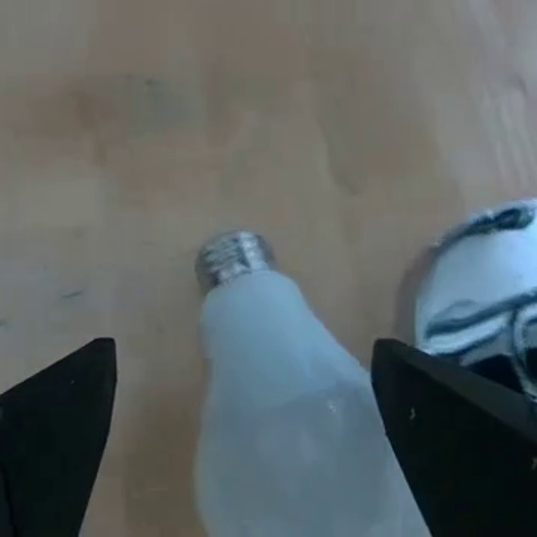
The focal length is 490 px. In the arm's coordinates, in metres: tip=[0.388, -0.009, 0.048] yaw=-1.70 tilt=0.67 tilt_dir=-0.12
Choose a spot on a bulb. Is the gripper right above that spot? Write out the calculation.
Bulb: at (288, 390)
Where the gripper would land: (238, 361)
Error right in the image ≈ 0.012 m
Error up in the image ≈ -0.008 m
Image right, in the arm's axes = (cos(yaw), sin(yaw)) = (cos(-1.70), sin(-1.70)) = (-0.129, -0.992)
Image up, in the arm's axes = (-sin(yaw), cos(yaw)) = (0.992, -0.129)
Move = error right × image right + error up × image up = 0.012 × (-0.129, -0.992) + (-0.008) × (0.992, -0.129) = (-0.009, -0.011) m
Target = tip + move = (0.388, -0.009) + (-0.009, -0.011) = (0.379, -0.020) m
Length of the move = √((-0.009)² + (-0.011)²) = 0.014 m
Lined up (within 0.02 m)? 0.014 < 0.02, so yes
